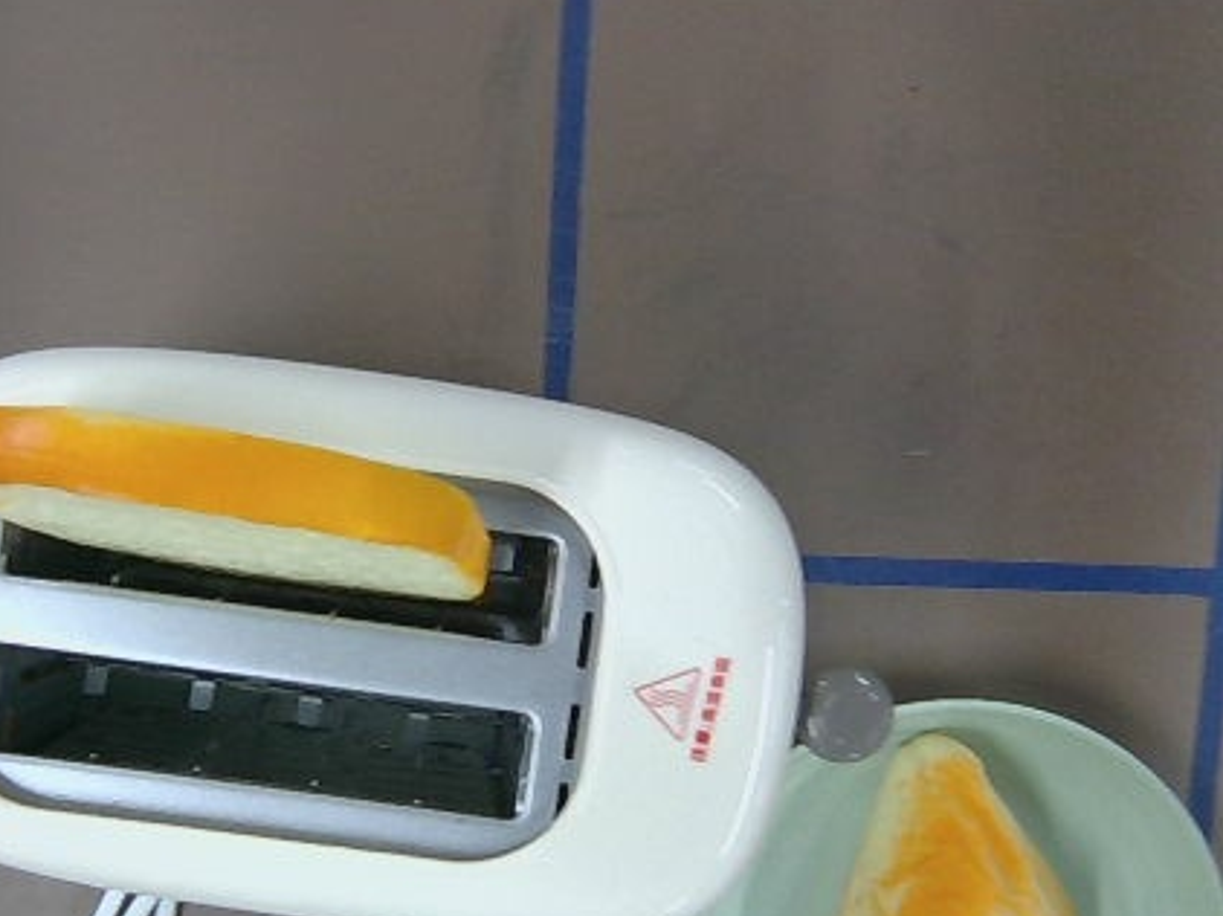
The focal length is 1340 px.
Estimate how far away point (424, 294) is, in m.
0.468
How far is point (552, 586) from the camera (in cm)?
32.1
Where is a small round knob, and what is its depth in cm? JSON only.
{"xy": [844, 714], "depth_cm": 33.3}
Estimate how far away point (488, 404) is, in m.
0.316
